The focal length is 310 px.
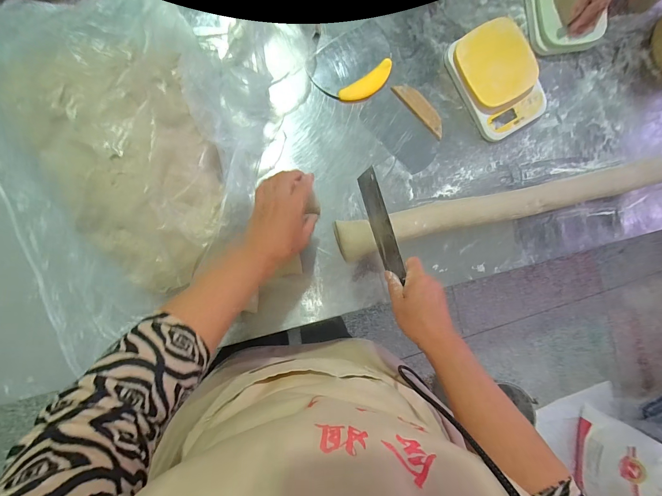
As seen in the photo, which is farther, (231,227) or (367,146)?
(367,146)

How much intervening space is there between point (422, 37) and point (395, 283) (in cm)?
46.7

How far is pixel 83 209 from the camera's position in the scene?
0.423 meters

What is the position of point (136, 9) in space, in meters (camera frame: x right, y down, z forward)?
(-0.260, -0.319, 0.413)

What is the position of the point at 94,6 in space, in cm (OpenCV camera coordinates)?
(-31.1, -31.7, 40.6)

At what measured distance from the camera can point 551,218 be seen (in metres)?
0.627

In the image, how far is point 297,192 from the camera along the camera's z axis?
0.443 metres

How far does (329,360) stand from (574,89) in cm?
72.1

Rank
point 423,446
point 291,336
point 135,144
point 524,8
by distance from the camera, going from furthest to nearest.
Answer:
point 291,336
point 524,8
point 135,144
point 423,446

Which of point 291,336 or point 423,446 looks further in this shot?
point 291,336

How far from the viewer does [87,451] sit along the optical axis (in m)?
0.210

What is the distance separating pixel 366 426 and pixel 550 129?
27.14 inches

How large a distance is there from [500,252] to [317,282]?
1.192ft

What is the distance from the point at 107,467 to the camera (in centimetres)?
21.1

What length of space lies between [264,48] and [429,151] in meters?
0.330

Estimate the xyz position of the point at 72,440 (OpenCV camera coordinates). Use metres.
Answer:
(-0.181, 0.135, 0.216)

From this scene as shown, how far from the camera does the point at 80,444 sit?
21.5cm

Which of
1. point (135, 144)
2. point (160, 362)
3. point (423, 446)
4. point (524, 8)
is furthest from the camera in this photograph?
point (524, 8)

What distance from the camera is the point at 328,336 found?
1.057m

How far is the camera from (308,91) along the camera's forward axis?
547 millimetres

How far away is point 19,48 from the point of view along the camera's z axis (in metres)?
0.451

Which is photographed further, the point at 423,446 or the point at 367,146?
the point at 367,146

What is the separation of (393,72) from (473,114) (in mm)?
171
